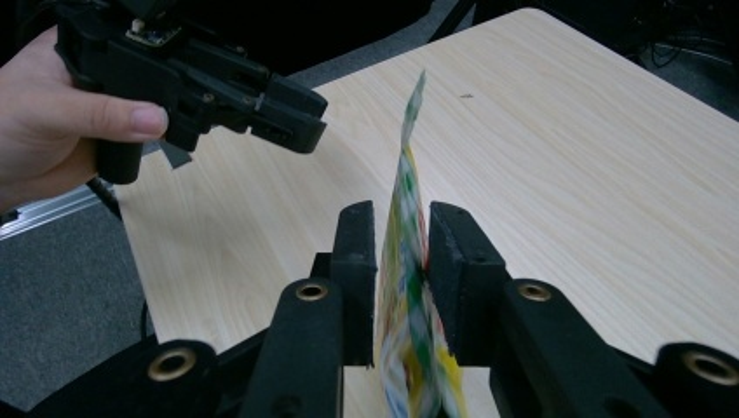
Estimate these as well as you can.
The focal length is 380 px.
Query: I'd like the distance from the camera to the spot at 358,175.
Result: 375 millimetres
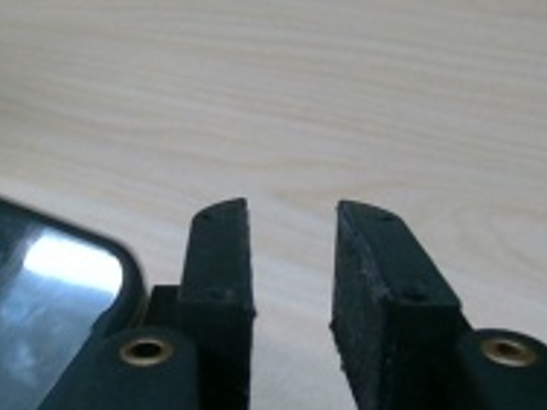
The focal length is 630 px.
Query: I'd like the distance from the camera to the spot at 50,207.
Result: 284 millimetres
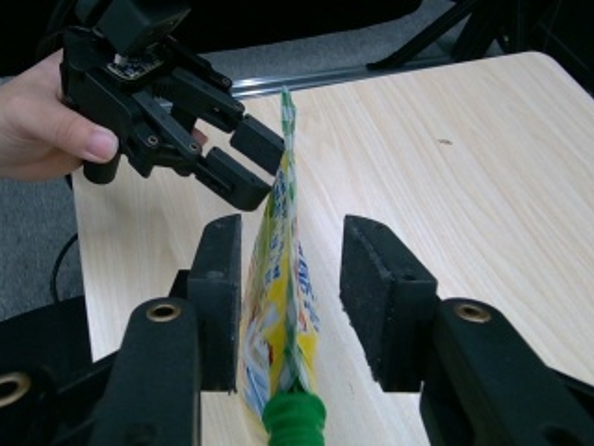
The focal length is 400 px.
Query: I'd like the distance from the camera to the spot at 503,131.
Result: 468 millimetres
